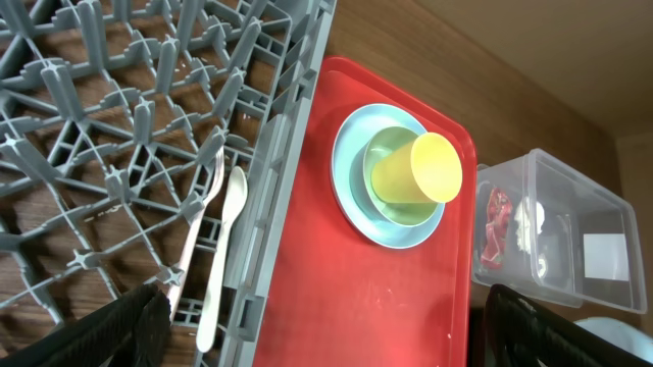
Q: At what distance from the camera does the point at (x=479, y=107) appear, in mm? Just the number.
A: 578
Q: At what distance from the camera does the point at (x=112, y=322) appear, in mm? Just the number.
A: 72
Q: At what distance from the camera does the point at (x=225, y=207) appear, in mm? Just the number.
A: 303
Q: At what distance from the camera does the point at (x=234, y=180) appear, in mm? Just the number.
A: 311
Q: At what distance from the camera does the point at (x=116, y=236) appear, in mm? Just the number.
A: 274
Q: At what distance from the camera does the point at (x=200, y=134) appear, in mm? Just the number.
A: 318
